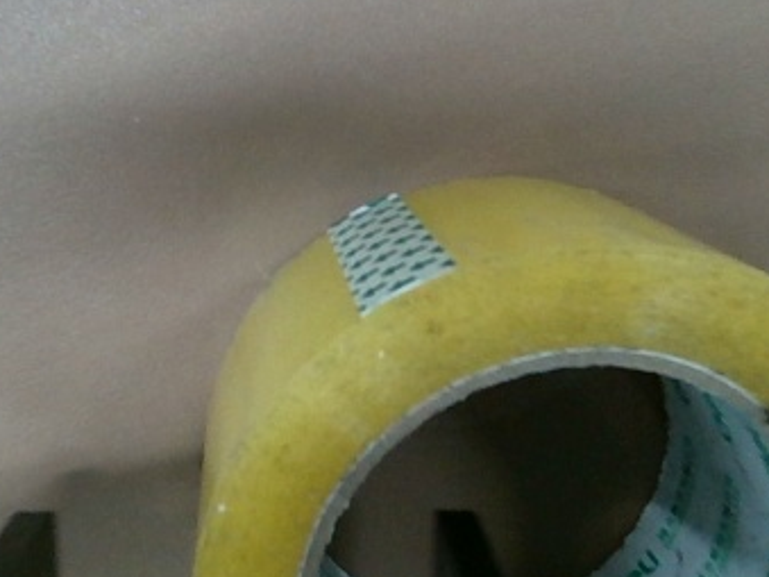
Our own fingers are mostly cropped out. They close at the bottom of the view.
Query: does the gripper need to shift left to line up with the tape
Format: JSON
Result: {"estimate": false}
Query: For alignment with the tape, how much vertical motion in the tool frame does the gripper need in centimetres? Format: JSON Use signs: + is up.
Result: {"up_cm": 5.6}
